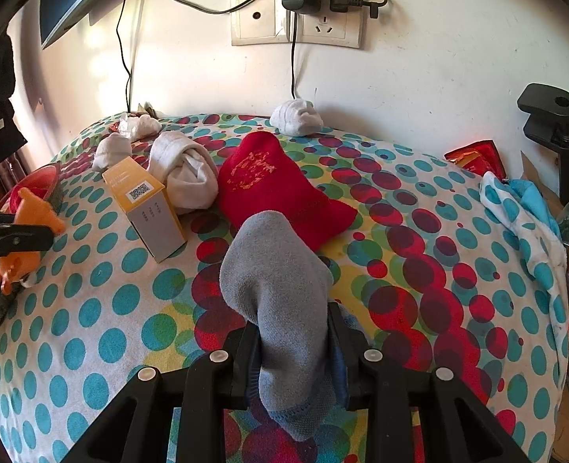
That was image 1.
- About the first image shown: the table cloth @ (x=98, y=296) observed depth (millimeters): 137
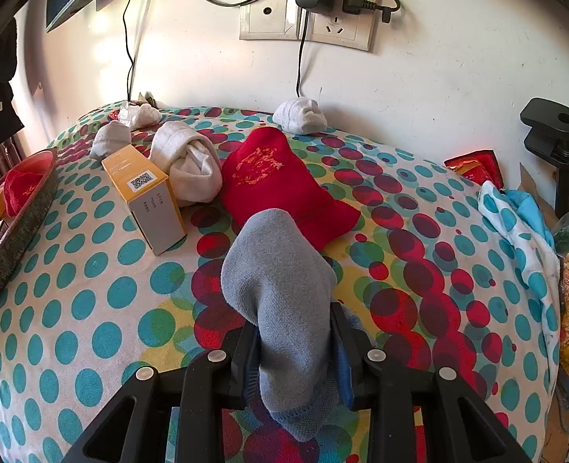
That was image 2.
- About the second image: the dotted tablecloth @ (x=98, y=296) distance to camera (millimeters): 126
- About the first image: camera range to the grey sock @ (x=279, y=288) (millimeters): 91
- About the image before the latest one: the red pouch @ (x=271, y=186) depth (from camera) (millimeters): 148
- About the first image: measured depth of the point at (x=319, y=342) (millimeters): 85
